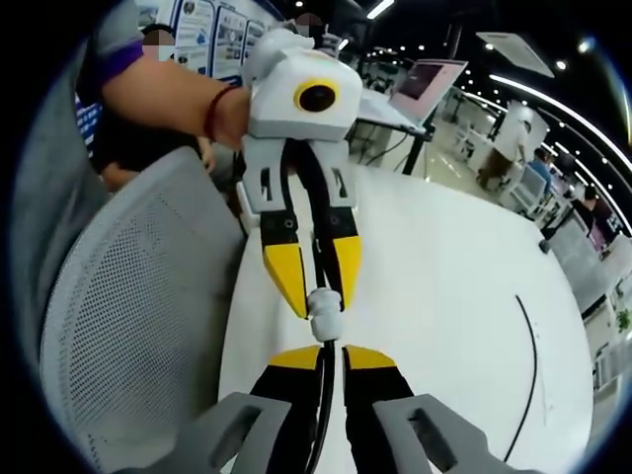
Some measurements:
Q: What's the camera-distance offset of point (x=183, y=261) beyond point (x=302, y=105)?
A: 9.3 cm
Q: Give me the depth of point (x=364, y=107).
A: 51.3 cm
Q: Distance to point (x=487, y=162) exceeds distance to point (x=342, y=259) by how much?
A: 244.9 cm
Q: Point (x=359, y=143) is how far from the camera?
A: 224.2 cm
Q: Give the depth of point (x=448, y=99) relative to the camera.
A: 385.1 cm
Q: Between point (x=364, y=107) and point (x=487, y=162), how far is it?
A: 352.2 cm
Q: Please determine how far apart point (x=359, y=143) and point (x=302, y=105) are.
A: 245.3 cm
